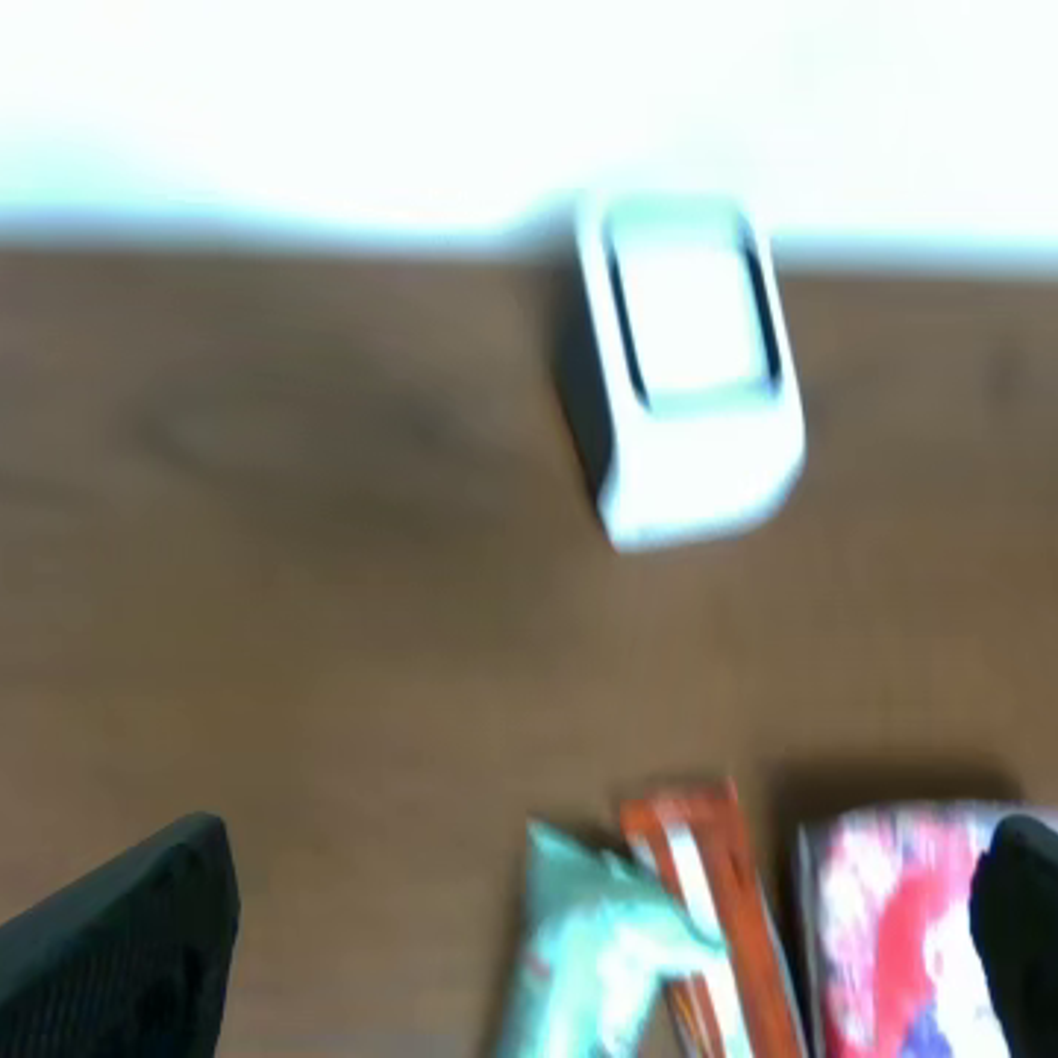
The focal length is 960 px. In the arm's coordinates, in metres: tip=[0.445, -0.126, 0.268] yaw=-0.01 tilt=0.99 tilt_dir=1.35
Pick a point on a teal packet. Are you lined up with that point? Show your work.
Teal packet: pixel (612, 938)
Where the gripper would land, going straight down: (359, 999)
Gap right in the picture: about 0.076 m
Gap up in the picture: about 0.018 m
Picture right, in the arm's axes = (cos(yaw), sin(yaw)) = (cos(-0.01), sin(-0.01)) = (1.000, -0.010)
Picture up, in the arm's axes = (-sin(yaw), cos(yaw)) = (0.010, 1.000)
Move = gap right * picture right + gap up * picture up = 0.076 * (1.000, -0.010) + 0.018 * (0.010, 1.000) = (0.076, 0.017) m
Goal = tip + move = (0.445, -0.126) + (0.076, 0.017) = (0.521, -0.109) m
Length of the move = sqrt(0.076^2 + 0.017^2) = 0.078 m
Lined up (within 0.02 m)? 0.078 >= 0.02, so no
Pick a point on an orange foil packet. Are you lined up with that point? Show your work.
Orange foil packet: pixel (686, 824)
Where the gripper would land, going straight down: (359, 999)
Gap right in the picture: about 0.117 m
Gap up in the picture: about 0.064 m
Picture right, in the arm's axes = (cos(yaw), sin(yaw)) = (cos(-0.01), sin(-0.01)) = (1.000, -0.010)
Picture up, in the arm's axes = (-sin(yaw), cos(yaw)) = (0.010, 1.000)
Move = gap right * picture right + gap up * picture up = 0.117 * (1.000, -0.010) + 0.064 * (0.010, 1.000) = (0.118, 0.063) m
Goal = tip + move = (0.445, -0.126) + (0.118, 0.063) = (0.563, -0.063) m
Length of the move = sqrt(0.118^2 + 0.063^2) = 0.134 m
Lined up (within 0.02 m)? 0.134 >= 0.02, so no
